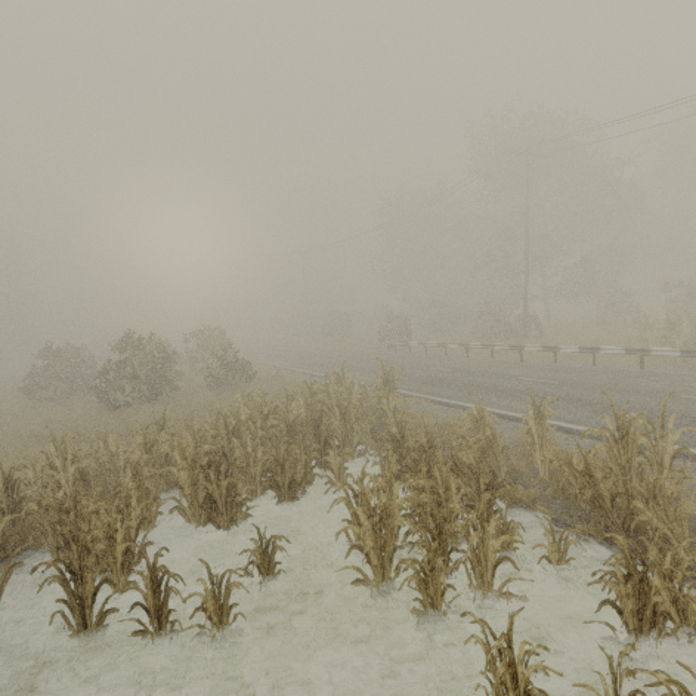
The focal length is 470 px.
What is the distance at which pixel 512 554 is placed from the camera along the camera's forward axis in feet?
23.3

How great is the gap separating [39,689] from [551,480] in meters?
8.52

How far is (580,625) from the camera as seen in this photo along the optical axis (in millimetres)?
6154

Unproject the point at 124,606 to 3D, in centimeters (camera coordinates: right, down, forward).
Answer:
(-352, 409, 745)

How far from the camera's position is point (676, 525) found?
6003mm

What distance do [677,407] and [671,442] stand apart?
18.9ft

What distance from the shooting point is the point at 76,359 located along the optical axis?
28.9 meters

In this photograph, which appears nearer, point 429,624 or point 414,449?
point 429,624

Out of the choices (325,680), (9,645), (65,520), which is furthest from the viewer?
(65,520)

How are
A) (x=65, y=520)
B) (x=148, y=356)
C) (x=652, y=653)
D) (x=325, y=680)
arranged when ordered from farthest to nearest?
(x=148, y=356)
(x=65, y=520)
(x=325, y=680)
(x=652, y=653)

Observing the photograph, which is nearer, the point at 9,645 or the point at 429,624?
the point at 429,624

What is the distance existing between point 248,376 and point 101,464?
14233mm

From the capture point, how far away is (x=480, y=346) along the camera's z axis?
25428 millimetres

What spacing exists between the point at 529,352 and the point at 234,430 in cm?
1885

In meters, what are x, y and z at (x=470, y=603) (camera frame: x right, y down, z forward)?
(1.81, 3.79, 6.88)

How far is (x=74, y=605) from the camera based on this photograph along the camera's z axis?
6.36 m

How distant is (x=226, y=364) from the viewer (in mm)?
24980

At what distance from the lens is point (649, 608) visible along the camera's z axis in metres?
4.80

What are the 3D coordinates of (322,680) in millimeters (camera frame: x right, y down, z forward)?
(-308, 4133, 5792)

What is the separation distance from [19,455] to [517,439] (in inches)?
598

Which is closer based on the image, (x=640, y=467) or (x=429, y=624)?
(x=429, y=624)
